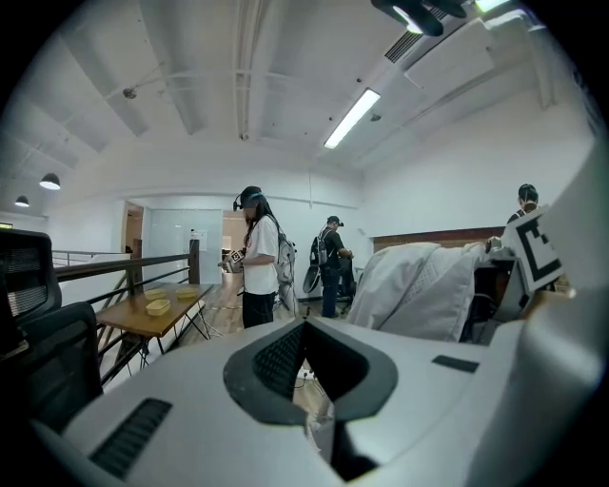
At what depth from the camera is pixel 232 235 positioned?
386.6 cm

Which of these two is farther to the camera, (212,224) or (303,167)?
(212,224)

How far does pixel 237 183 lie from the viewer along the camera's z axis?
2527 mm

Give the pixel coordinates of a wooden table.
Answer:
(135, 317)

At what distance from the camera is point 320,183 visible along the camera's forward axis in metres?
2.996

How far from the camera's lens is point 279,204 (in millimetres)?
2822

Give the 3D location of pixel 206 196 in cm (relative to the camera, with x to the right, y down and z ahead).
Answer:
(-194.1, -98.0, 248.1)

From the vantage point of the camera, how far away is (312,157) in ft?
9.584

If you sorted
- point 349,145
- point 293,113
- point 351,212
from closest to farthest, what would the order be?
point 293,113 < point 349,145 < point 351,212

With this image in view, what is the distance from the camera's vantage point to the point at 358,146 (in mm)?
2511

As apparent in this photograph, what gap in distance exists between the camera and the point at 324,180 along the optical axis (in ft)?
9.918

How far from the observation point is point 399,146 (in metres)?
2.161

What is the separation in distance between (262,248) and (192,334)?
1650mm

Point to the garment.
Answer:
[419, 290]

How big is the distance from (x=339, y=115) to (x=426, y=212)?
222.4 centimetres

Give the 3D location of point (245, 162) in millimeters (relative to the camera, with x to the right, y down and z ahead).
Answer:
(-1185, -1680, 2544)

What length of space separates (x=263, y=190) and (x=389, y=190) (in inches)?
101.15

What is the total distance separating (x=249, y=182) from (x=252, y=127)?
1.069 metres

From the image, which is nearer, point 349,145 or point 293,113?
point 293,113
